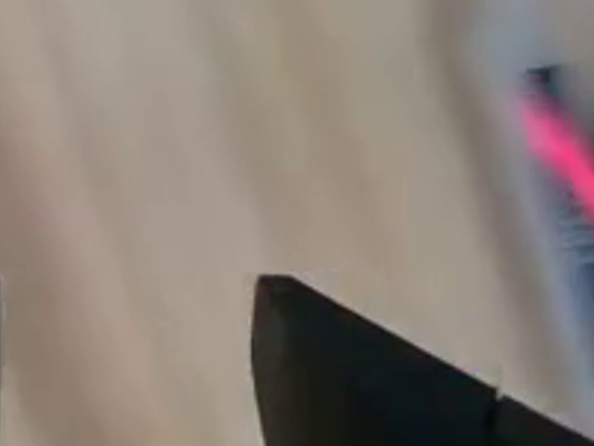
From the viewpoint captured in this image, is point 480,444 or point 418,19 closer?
point 480,444

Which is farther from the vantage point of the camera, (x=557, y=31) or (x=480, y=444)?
(x=557, y=31)

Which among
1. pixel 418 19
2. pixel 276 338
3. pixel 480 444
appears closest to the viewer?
pixel 480 444

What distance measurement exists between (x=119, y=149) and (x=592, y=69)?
0.123 metres

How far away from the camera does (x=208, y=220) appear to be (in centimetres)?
26.8

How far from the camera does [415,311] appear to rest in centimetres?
27.6

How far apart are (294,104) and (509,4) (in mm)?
60

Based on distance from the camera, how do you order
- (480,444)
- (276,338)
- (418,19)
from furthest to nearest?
(418,19)
(276,338)
(480,444)

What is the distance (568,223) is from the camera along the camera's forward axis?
271mm

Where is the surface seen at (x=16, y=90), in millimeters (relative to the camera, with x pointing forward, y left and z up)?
(257, 78, 37)

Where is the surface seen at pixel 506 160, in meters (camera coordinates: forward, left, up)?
(0.271, -0.052, 0.017)

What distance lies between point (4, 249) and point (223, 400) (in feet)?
0.244

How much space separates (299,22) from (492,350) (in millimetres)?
101

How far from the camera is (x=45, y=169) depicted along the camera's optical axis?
10.29 inches

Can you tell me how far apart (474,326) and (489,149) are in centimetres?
4.7

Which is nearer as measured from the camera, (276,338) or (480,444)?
(480,444)

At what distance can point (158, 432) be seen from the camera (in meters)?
0.275

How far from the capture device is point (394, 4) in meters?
0.263

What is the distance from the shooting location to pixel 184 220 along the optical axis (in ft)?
0.876

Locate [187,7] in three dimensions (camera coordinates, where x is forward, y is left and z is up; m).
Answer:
(0.259, 0.029, 0.058)

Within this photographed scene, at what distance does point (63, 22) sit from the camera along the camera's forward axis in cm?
25.6

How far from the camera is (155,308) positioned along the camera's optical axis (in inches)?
10.62
